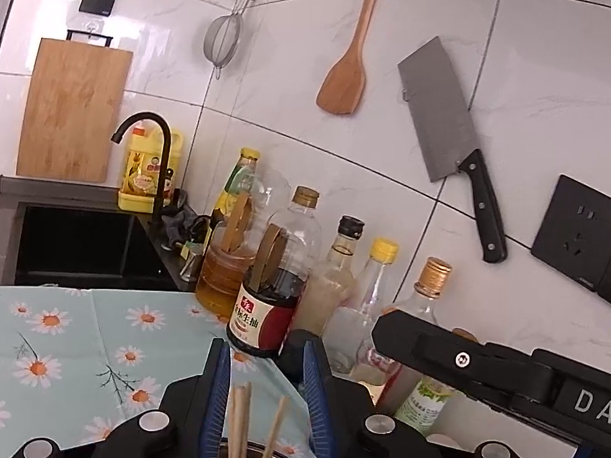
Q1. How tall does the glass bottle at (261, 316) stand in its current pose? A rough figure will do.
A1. 23 cm.

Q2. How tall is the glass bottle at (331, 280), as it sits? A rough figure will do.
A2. 24 cm.

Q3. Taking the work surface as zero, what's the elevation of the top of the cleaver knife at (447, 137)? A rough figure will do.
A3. 49 cm.

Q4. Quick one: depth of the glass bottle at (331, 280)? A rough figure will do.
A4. 50 cm.

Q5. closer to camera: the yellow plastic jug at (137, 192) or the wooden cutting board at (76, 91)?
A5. The wooden cutting board.

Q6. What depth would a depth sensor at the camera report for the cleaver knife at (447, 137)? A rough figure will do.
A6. 41 cm.

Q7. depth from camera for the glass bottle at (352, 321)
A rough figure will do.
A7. 48 cm.

